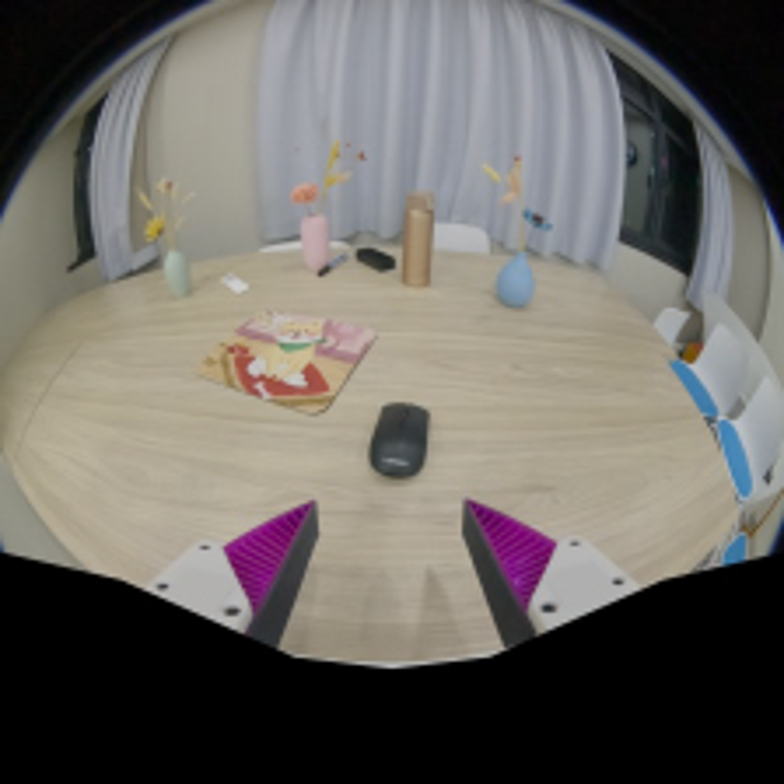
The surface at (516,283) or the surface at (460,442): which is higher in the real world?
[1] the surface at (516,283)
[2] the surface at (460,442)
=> 1
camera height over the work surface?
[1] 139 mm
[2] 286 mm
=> 2
